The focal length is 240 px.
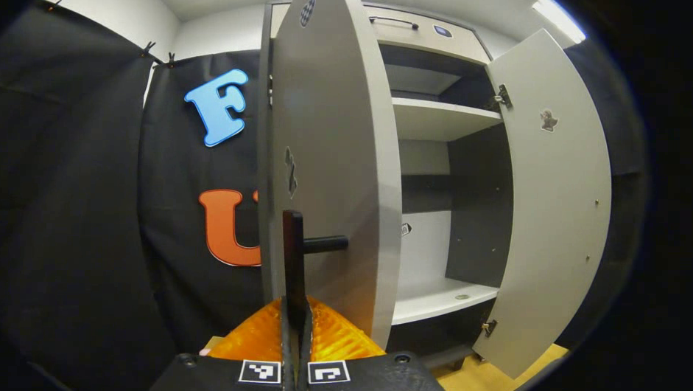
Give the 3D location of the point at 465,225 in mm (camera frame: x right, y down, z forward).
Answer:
(308, 83, 544)

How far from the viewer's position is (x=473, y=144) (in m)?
0.501

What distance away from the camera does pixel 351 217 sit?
138 millimetres

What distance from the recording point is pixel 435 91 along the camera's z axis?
0.572 m

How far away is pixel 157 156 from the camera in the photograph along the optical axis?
641mm

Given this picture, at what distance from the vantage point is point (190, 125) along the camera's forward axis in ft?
2.256

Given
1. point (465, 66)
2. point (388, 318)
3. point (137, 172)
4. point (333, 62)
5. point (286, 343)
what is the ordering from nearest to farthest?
point (286, 343) → point (388, 318) → point (333, 62) → point (465, 66) → point (137, 172)

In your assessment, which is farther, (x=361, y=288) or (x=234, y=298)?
(x=234, y=298)

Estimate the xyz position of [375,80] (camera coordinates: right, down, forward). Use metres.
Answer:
(0.019, -0.072, 0.116)

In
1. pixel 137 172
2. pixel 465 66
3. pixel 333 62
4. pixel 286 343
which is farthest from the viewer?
pixel 137 172

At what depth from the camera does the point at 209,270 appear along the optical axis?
698 millimetres

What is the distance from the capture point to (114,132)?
0.474 metres

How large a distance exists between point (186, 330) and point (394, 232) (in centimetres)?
105.0

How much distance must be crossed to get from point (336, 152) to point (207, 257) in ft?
2.556

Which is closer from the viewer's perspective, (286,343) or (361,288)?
(286,343)

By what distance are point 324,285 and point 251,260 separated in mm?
677

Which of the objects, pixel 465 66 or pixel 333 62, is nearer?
pixel 333 62

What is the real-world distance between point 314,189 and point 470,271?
0.509 m

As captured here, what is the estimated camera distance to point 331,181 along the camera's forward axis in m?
0.160

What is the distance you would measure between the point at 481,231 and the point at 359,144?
0.484 metres

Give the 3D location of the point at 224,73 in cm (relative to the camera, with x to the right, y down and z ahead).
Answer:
(-45.3, -56.0, 72.6)

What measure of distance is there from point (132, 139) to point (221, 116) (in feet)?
1.197

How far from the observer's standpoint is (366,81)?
116mm
